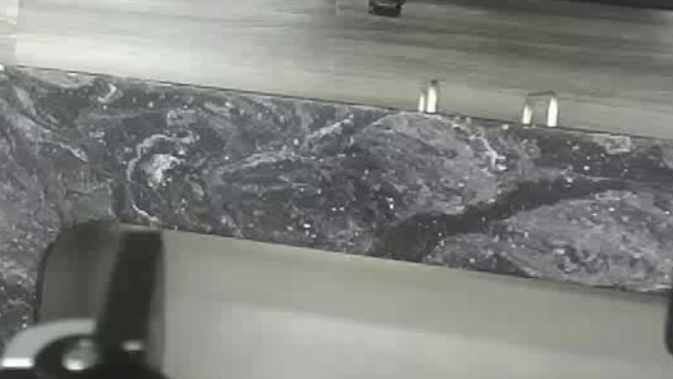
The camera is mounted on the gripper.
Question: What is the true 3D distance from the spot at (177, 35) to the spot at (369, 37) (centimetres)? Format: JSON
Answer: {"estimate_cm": 28.3}

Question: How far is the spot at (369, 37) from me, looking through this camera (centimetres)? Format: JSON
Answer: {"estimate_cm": 134.9}

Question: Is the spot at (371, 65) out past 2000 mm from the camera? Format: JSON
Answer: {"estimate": false}

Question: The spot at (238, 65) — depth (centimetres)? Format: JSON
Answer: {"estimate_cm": 136.6}

